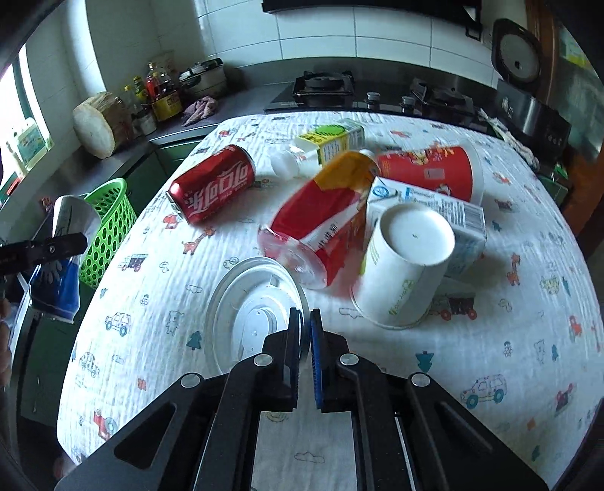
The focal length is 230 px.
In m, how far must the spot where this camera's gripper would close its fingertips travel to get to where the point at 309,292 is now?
0.076

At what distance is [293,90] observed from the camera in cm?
62.7

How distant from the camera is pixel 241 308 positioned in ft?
0.512

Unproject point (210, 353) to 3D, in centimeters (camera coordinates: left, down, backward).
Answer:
(6.2, 6.5, -14.0)

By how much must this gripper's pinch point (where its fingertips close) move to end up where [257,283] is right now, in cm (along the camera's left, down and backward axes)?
(3.2, -1.8, -3.4)

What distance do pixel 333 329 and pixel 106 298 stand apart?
0.943ft

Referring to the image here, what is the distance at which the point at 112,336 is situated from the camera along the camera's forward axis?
191 mm

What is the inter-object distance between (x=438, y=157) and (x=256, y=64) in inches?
40.47

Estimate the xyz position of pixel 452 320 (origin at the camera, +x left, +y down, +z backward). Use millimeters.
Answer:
(-134, 57, -170)

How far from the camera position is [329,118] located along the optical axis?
0.451m

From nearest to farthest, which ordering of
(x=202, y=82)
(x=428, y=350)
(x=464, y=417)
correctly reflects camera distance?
(x=464, y=417), (x=428, y=350), (x=202, y=82)

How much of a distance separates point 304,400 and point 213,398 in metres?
0.113

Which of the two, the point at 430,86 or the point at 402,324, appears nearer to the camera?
the point at 402,324

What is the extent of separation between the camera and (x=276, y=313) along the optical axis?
0.149 m

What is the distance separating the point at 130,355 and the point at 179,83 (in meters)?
1.054

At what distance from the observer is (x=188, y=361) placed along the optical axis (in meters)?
0.175

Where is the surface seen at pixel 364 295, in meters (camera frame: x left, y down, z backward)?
(-0.048, 0.029, -0.171)

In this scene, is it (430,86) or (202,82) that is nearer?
(430,86)

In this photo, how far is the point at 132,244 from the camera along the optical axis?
0.277m

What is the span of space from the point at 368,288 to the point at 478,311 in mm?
123

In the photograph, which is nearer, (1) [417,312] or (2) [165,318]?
(1) [417,312]

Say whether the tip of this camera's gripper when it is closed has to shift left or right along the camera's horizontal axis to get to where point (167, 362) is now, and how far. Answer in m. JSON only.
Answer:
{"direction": "left", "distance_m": 0.126}

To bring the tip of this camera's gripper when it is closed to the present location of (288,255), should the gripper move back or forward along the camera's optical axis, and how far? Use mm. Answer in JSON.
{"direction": "forward", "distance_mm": 46}

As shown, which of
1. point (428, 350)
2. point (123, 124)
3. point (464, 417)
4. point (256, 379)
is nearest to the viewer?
point (464, 417)

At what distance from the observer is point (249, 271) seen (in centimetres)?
16.2

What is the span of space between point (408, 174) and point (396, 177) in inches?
0.52

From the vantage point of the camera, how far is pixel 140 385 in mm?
160
